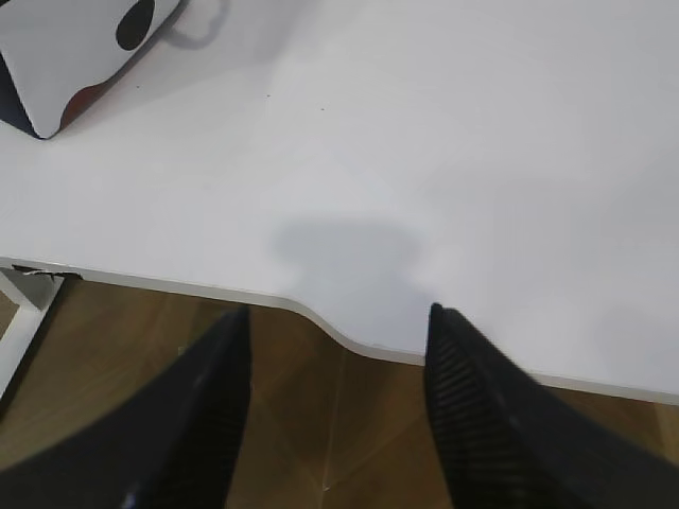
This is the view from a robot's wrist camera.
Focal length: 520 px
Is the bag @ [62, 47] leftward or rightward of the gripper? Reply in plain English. The side of the gripper that the bag @ [62, 47] is on is the left.
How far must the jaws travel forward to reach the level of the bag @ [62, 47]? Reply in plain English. The along-axis distance from the fingertips to the bag @ [62, 47] works out to 30.3 centimetres.
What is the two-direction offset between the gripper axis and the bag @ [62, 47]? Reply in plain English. The in-plane displacement from the gripper axis to the bag @ [62, 47] amounts to 19.0 centimetres to the left and 4.0 centimetres up.
